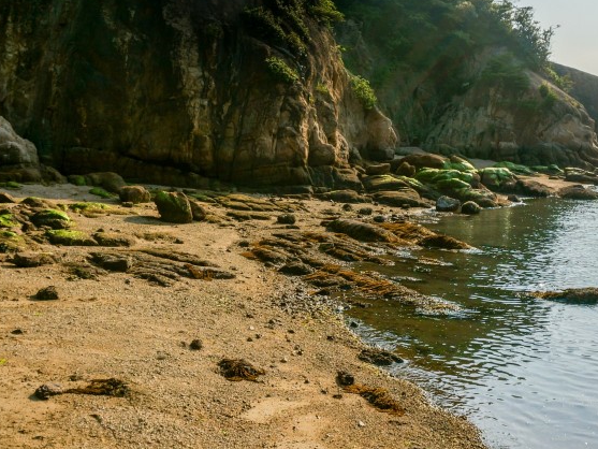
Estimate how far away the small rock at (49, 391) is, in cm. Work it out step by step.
Opposite edges: (33, 396), (62, 386)
True span ≈ 29.8 cm
Span in the image = √((62 − 33)² + (396 − 386)²) = 31 px
Focal length ≈ 620 px
Distance from the camera = focal length × true span ÷ span in the image = 620 × 29.8 ÷ 31 = 596.0 cm
